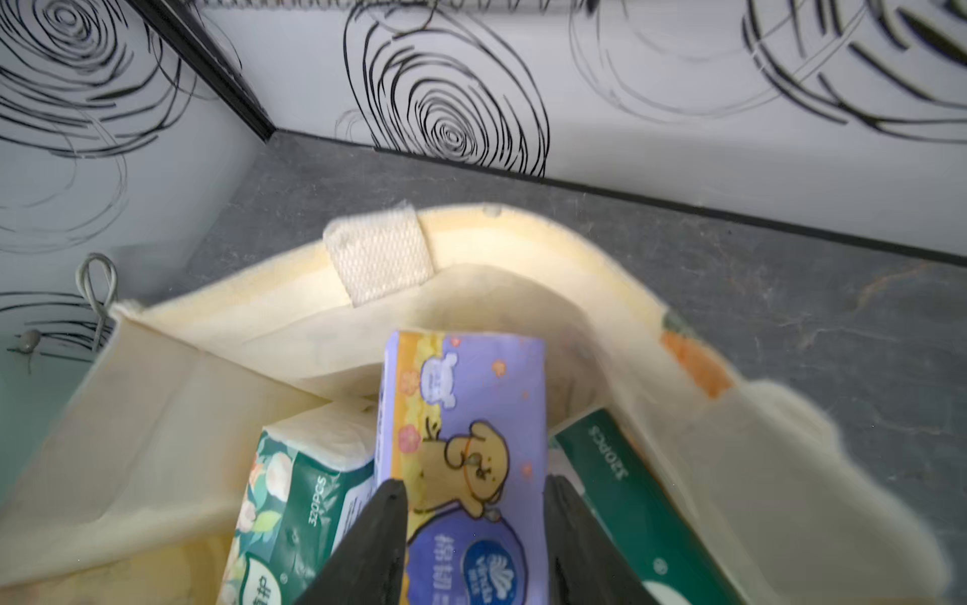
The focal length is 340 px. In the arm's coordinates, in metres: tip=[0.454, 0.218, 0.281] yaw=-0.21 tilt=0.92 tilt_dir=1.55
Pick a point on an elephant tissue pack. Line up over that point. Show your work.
Elephant tissue pack: pixel (461, 437)
Going straight down, the gripper lands at: (483, 492)
Gap right in the picture ≈ -0.006 m
Gap up in the picture ≈ 0.015 m
Picture right, in the arm's axes = (cos(yaw), sin(yaw)) = (cos(-0.21), sin(-0.21)) = (0.978, -0.208)
Picture up, in the arm's axes = (-sin(yaw), cos(yaw)) = (0.208, 0.978)
Move = gap right × picture right + gap up × picture up = -0.006 × (0.978, -0.208) + 0.015 × (0.208, 0.978) = (-0.003, 0.016) m
Goal = tip + move = (0.454, 0.218) + (-0.003, 0.016) = (0.451, 0.234) m
Length of the move = √((-0.003)² + 0.016²) = 0.016 m
Lined up before the move (within 0.02 m)? 0.016 < 0.02, so yes
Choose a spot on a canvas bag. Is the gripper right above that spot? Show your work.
Canvas bag: pixel (213, 364)
Going straight down, the gripper lands at: (483, 492)
Gap right in the picture ≈ -0.129 m
Gap up in the picture ≈ 0.046 m
Picture right, in the arm's axes = (cos(yaw), sin(yaw)) = (cos(-0.21), sin(-0.21)) = (0.978, -0.208)
Picture up, in the arm's axes = (-sin(yaw), cos(yaw)) = (0.208, 0.978)
Move = gap right × picture right + gap up × picture up = -0.129 × (0.978, -0.208) + 0.046 × (0.208, 0.978) = (-0.117, 0.072) m
Goal = tip + move = (0.454, 0.218) + (-0.117, 0.072) = (0.337, 0.290) m
Length of the move = √((-0.117)² + 0.072²) = 0.137 m
Lined up (within 0.02 m)? 0.137 ≥ 0.02, so no
